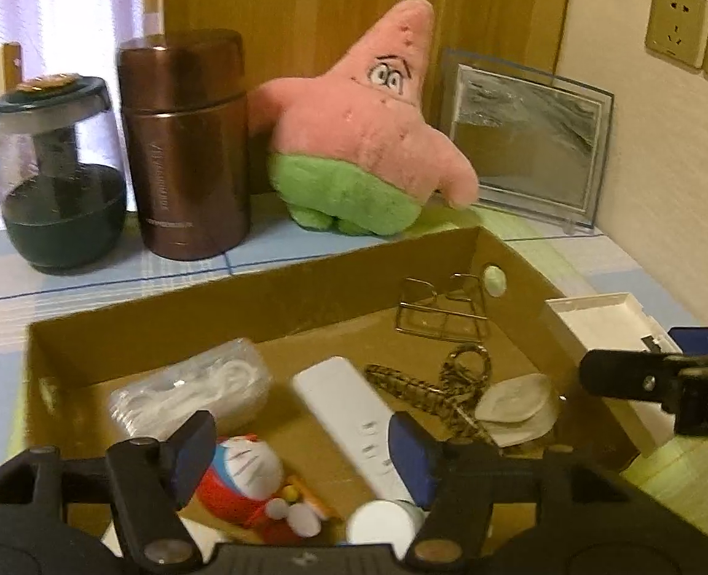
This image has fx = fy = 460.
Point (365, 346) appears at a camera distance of 32.4 cm.
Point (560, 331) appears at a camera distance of 19.3 cm.
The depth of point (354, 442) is 24.0 cm.
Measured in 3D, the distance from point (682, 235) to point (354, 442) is 44.2 cm.
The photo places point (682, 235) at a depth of 42.3 cm.
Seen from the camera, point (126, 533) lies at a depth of 5.9 cm.
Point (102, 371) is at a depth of 25.9 cm.
